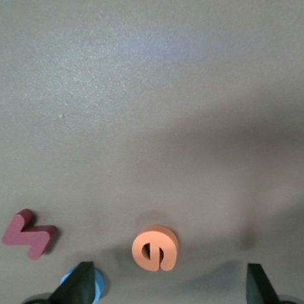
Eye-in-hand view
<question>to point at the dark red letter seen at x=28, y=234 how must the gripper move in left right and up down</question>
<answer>Left: 83mm and up: 24mm.</answer>
